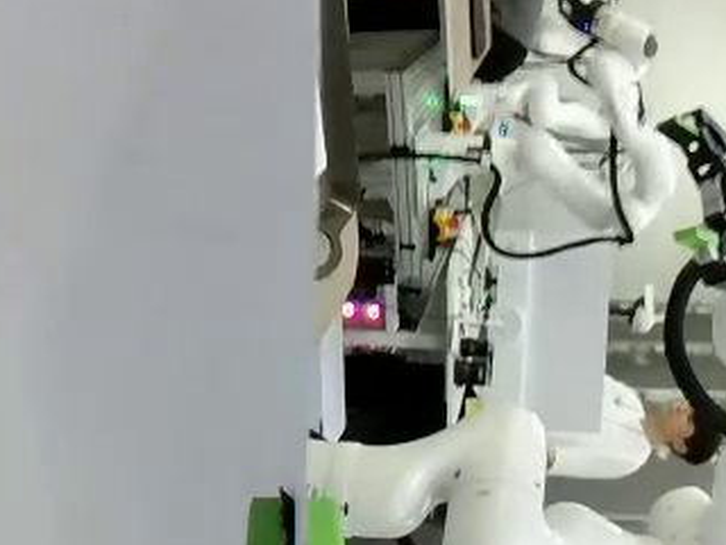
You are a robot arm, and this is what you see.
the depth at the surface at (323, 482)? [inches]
36.5 inches
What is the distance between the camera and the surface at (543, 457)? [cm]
97.6 centimetres
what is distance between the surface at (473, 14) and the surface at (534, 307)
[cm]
92.8 centimetres
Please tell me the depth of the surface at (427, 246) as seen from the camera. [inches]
99.5 inches
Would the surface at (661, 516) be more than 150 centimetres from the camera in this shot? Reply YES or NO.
NO
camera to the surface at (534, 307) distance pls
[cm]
249.7 centimetres
